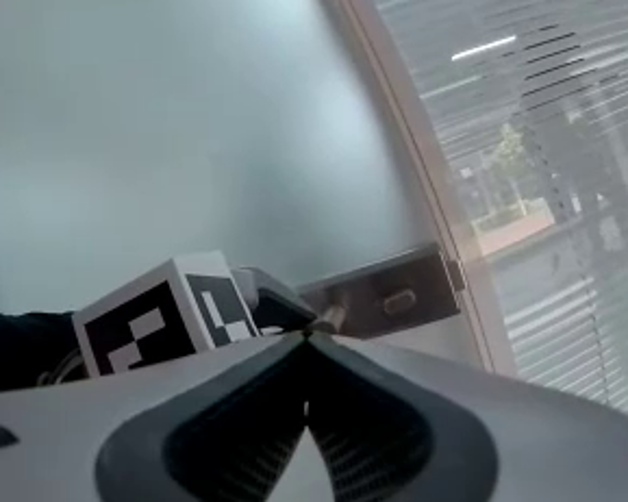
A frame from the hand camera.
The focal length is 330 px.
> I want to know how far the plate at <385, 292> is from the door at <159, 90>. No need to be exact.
18 inches.
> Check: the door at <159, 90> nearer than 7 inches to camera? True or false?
False.
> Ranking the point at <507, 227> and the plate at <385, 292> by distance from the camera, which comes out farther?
The point at <507, 227>.
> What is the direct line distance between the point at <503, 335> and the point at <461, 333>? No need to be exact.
2 inches.
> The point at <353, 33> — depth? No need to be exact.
16 inches.
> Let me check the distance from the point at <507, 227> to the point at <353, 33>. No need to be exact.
14 inches.
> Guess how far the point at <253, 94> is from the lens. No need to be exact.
18 inches.
